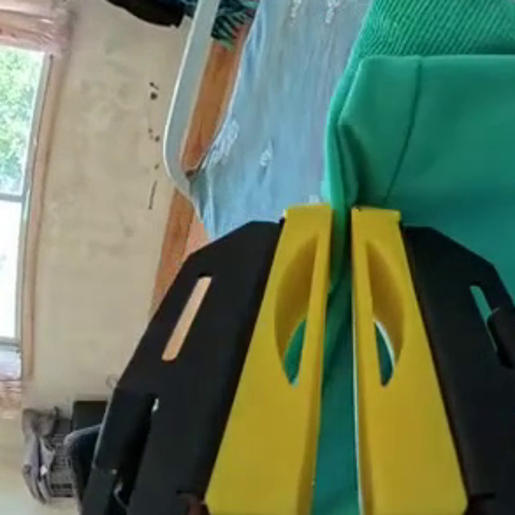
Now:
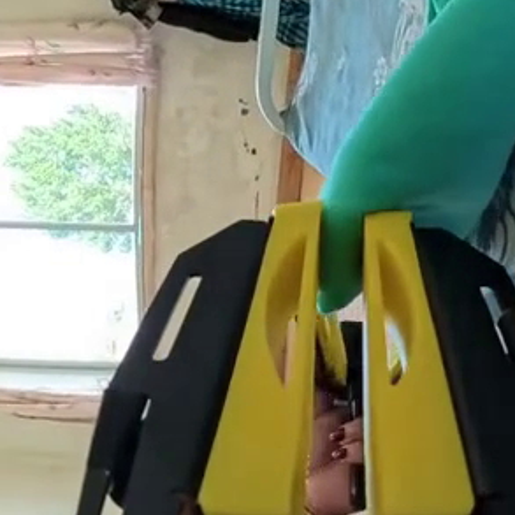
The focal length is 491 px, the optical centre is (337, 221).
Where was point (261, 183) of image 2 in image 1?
[160, 173]
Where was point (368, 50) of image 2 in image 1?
[299, 164]
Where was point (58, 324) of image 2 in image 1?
out of view
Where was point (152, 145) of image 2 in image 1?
[51, 116]
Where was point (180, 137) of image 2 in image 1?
[82, 114]
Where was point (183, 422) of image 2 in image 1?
on the gripper
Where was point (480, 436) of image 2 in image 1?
on the gripper
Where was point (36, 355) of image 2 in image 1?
out of view
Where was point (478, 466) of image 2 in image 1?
on the gripper
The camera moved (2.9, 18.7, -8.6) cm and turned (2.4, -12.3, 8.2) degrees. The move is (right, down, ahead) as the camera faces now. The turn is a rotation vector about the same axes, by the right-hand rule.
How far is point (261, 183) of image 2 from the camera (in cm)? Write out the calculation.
In image 1: (160, 173)
Lens distortion: too large to triangulate
Depth by eye: about 311.4 cm
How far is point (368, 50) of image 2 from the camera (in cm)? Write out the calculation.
In image 1: (299, 164)
Lens distortion: too large to triangulate
Depth by eye: about 61.0 cm
